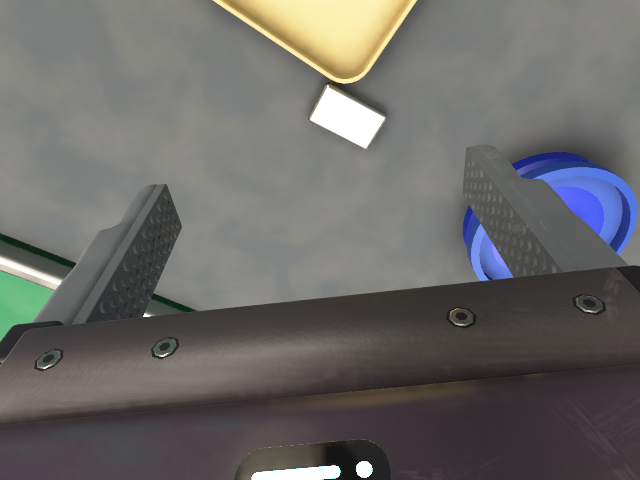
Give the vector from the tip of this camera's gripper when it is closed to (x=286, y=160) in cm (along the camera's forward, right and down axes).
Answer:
(16.0, -2.4, -4.1)

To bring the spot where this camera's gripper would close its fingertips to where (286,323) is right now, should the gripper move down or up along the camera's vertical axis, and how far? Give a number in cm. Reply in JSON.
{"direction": "down", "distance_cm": 3.4}

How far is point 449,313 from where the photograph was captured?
7.2 centimetres

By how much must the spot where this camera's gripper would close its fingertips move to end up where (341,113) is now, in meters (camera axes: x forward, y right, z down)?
(0.132, 0.016, -0.068)

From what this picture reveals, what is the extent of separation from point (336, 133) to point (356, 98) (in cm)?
2.8

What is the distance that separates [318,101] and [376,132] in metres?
0.047

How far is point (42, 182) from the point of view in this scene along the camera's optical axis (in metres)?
0.326

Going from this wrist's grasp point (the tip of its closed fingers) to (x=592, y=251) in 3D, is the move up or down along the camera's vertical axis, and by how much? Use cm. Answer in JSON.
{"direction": "down", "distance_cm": 2.2}

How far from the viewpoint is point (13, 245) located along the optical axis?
0.358 meters

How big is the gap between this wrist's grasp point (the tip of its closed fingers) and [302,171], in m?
0.170

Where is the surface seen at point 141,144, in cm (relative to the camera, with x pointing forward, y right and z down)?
(31.1, -13.0, -7.0)

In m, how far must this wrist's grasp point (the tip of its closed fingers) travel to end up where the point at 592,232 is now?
0.091

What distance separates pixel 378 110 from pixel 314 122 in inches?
1.78

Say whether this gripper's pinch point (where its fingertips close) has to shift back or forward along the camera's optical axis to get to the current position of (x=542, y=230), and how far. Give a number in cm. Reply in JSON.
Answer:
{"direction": "back", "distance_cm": 5.4}

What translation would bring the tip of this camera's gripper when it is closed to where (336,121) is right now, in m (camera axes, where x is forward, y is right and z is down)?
(0.135, 0.013, -0.063)

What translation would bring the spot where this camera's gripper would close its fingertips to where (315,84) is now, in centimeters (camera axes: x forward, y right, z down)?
(12.8, -0.2, -8.6)

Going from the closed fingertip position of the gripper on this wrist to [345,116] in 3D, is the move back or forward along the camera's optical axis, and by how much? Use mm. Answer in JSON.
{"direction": "forward", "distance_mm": 133}

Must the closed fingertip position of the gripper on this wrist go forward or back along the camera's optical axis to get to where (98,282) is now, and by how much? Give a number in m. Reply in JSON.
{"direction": "back", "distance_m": 0.049}

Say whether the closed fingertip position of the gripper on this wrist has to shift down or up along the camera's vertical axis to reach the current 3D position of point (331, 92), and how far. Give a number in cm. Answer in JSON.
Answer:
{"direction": "up", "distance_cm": 7.9}

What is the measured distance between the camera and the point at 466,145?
32.1 centimetres
